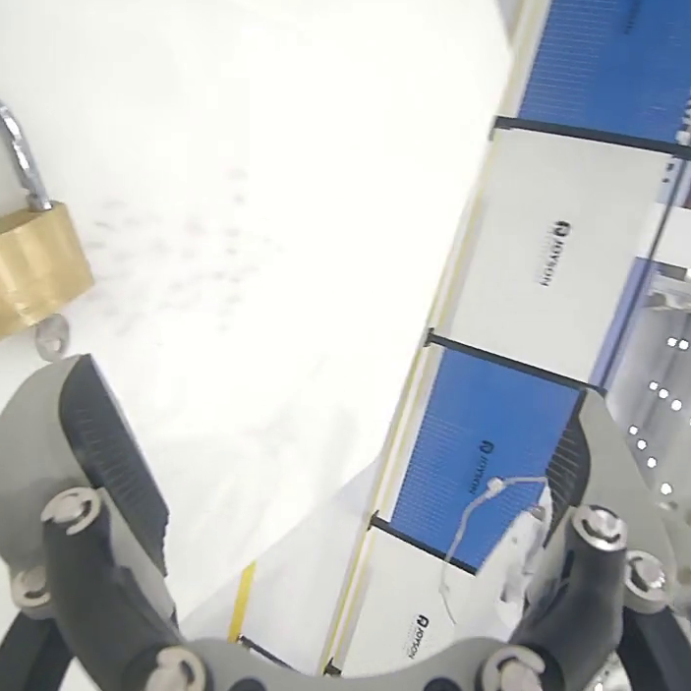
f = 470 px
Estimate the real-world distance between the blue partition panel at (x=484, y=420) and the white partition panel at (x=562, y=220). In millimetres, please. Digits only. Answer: 1399
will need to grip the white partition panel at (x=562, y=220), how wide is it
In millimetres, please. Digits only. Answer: 959
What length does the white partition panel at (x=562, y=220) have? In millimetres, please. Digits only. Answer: 1391
